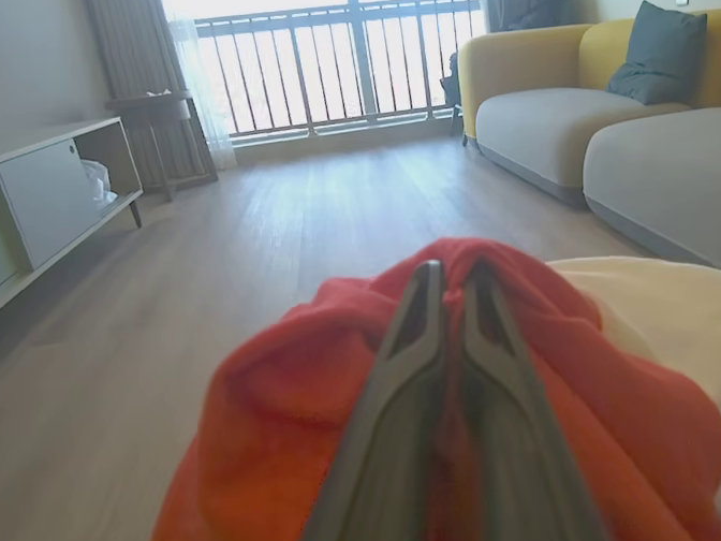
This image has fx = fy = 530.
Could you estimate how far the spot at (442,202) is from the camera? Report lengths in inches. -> Roughly 86.3 inches
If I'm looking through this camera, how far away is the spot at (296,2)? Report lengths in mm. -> Roughly 3444 millimetres
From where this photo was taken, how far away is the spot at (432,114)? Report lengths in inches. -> Roughly 146.9 inches
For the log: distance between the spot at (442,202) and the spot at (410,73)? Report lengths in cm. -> Roughly 185.4 centimetres
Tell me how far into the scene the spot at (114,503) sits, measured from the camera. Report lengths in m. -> Roughly 1.015 metres
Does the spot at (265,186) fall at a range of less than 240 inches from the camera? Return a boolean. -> True
